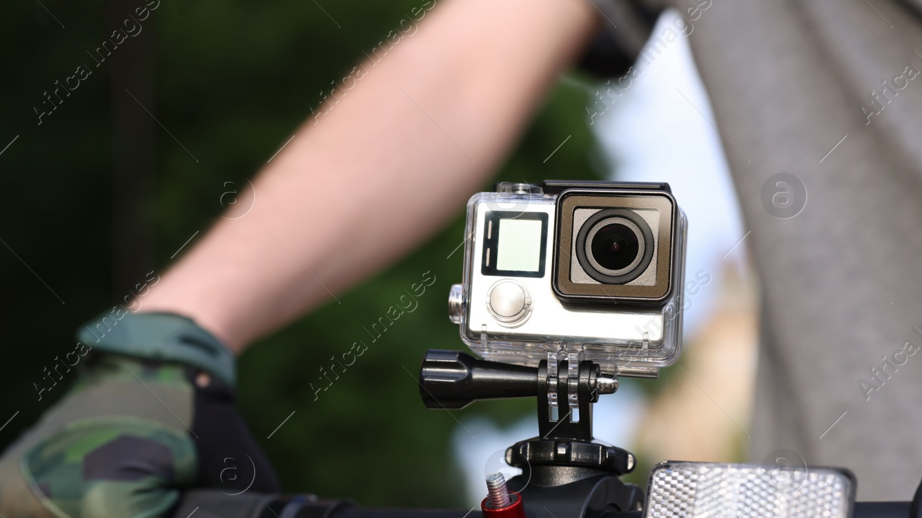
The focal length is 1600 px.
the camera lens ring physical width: 0.025 m
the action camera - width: 0.070 m
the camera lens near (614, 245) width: 0.026 m
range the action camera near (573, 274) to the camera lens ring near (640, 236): 0.024 m
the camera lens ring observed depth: 0.504 m
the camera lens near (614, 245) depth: 0.506 m
